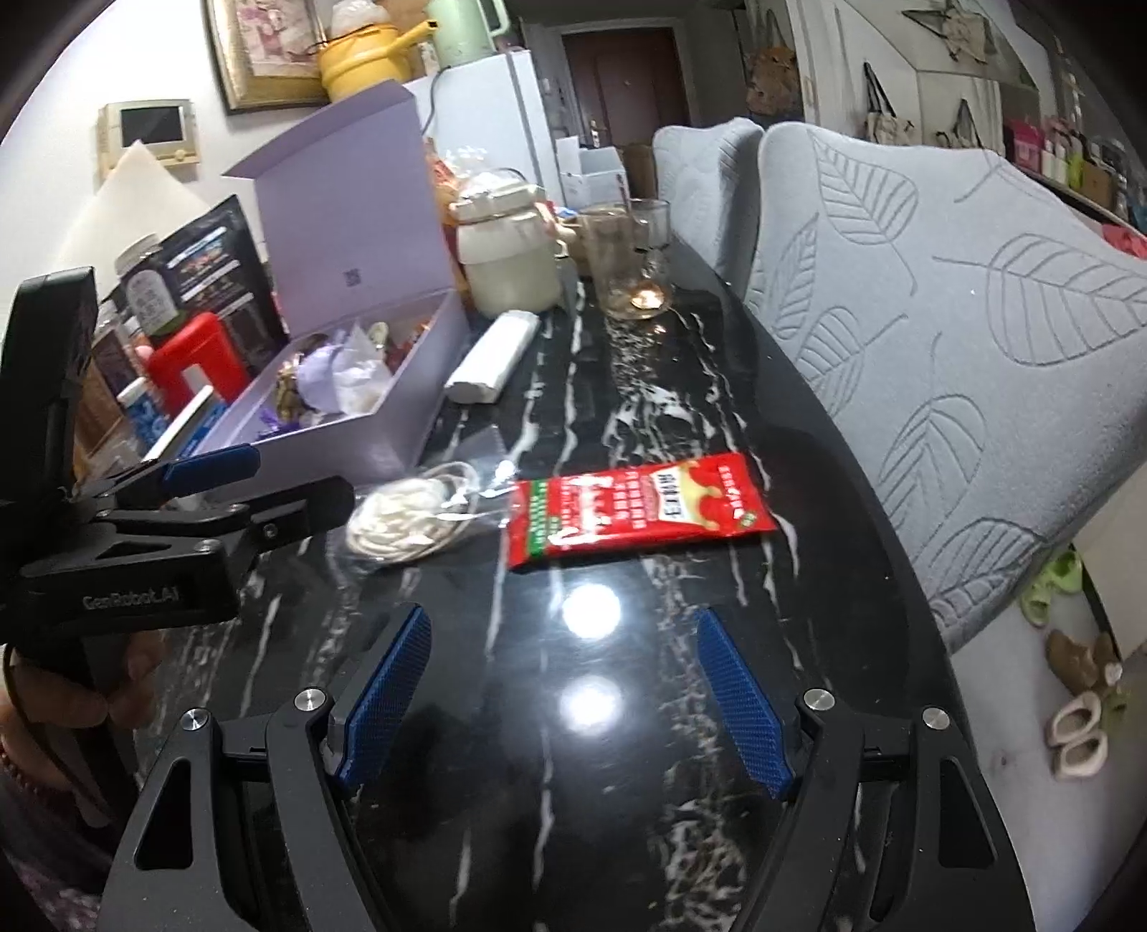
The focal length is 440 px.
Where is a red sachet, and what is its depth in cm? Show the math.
Pixel: (637, 513)
Opposite edges: (508, 526), (759, 491)
Apparent span = √((759 − 508)² + (526 − 491)²) = 253 px
Actual span ≈ 13.6 cm
Distance from the camera = focal length × actual span ÷ apparent span = 440 × 13.6 ÷ 253 = 23.7 cm
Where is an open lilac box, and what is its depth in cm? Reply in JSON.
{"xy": [373, 445], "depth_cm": 26.8}
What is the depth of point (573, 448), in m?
0.281
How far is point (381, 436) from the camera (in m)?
0.263
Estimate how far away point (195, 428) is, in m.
0.297
